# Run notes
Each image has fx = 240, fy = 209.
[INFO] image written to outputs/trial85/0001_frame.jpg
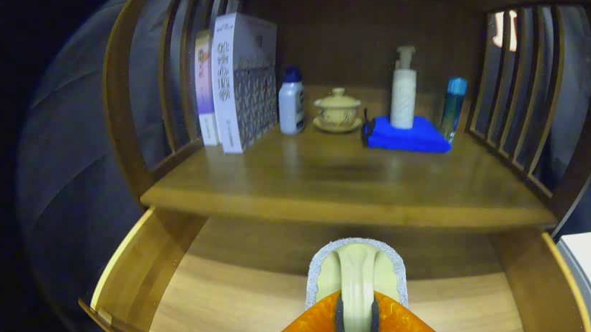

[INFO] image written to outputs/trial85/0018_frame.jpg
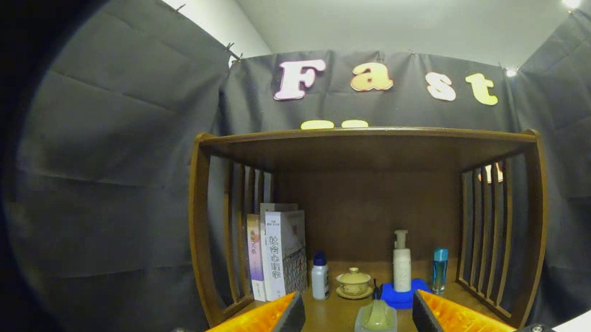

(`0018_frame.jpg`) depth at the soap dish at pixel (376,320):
0.291 m
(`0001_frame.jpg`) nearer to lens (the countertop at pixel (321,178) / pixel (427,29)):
the countertop at pixel (321,178)
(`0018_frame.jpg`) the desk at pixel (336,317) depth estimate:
0.375 m
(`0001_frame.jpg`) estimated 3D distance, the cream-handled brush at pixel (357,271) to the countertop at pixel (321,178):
0.160 m
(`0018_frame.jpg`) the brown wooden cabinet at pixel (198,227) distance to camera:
0.351 m
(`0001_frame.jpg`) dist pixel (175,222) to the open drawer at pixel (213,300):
0.136 m
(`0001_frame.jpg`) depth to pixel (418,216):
0.197 m
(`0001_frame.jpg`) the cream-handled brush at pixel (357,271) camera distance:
0.128 m
